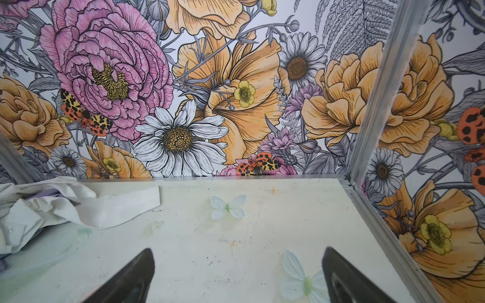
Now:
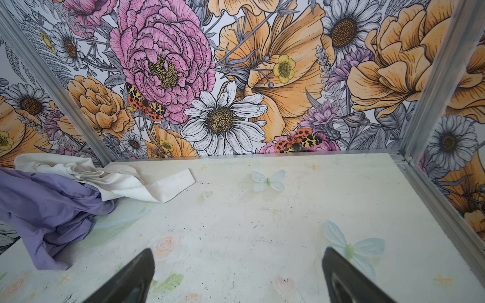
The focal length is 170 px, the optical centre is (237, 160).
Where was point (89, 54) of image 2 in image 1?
[8, 50]
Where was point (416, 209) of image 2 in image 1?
[362, 234]
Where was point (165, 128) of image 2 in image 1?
[111, 145]
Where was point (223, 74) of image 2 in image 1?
[182, 92]
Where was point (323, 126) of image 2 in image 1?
[281, 151]
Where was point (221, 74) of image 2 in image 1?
[180, 92]
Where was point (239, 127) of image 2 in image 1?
[198, 148]
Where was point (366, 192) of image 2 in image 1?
[321, 217]
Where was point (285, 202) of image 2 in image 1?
[244, 231]
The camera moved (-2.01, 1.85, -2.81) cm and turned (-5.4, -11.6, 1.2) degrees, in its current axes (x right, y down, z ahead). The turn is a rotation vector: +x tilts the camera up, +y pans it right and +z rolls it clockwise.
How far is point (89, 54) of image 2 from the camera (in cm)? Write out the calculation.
In image 1: (8, 50)
Lens distortion: small, but non-square pixels can throw off triangulation
Depth ≈ 57.2 cm
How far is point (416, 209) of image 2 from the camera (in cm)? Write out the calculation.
In image 1: (362, 234)
Lens distortion: small, but non-square pixels can throw off triangulation
Depth ≈ 35.5 cm
